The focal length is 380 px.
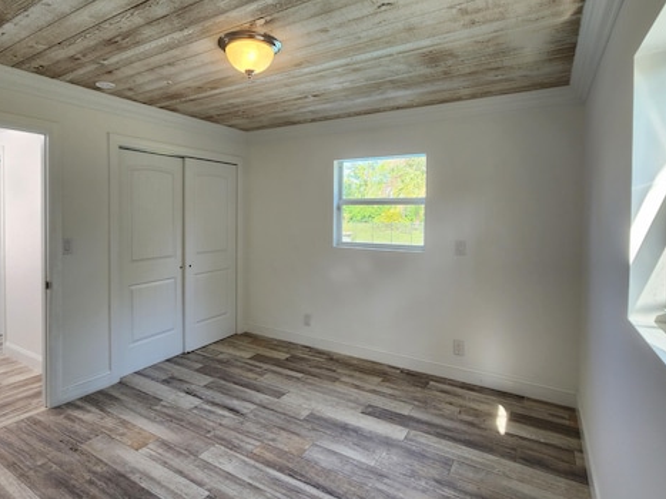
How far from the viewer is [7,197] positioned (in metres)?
3.41

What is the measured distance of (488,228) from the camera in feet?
10.2

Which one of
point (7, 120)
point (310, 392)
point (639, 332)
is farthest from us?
point (310, 392)

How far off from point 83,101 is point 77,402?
228cm

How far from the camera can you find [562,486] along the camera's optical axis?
6.99ft

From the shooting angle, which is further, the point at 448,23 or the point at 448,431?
the point at 448,431

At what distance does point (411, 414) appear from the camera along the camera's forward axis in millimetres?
2794

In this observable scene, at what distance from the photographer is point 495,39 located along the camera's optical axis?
77.5 inches

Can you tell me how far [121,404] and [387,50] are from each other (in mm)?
3053

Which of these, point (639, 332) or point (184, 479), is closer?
point (639, 332)

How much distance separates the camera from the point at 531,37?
1.96 meters

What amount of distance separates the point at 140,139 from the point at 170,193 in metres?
0.57

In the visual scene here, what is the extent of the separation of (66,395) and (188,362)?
1.02 meters

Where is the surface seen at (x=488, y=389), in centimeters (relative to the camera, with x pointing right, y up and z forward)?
(123, -111, 318)

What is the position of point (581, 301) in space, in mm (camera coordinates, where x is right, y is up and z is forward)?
(1746, -355, 2808)

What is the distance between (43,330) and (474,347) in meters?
3.34

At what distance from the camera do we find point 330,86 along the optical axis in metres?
2.66

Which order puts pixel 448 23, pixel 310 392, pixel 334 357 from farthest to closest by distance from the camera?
pixel 334 357 > pixel 310 392 > pixel 448 23

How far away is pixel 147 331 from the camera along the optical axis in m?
3.42

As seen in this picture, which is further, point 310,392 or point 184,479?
point 310,392

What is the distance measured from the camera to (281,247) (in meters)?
4.17

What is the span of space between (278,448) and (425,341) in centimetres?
163

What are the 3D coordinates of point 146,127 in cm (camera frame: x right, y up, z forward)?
(-167, 109, 317)
